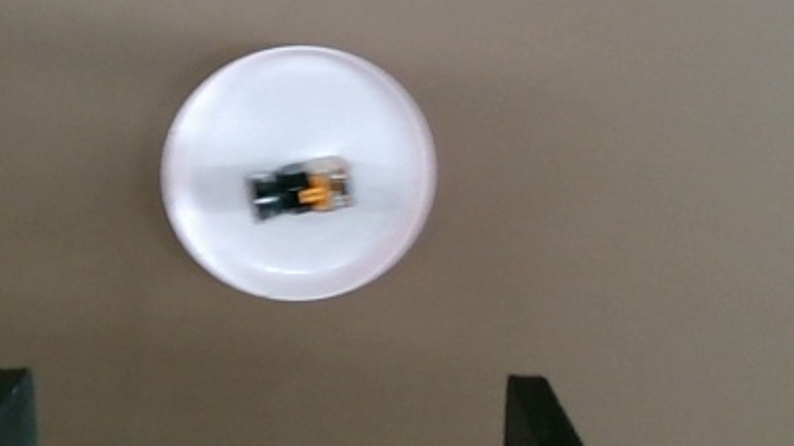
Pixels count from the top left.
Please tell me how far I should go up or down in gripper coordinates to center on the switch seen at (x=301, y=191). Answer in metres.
0.044 down

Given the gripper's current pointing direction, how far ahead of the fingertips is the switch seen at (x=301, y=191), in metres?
0.378

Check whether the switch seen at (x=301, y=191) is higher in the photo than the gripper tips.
yes

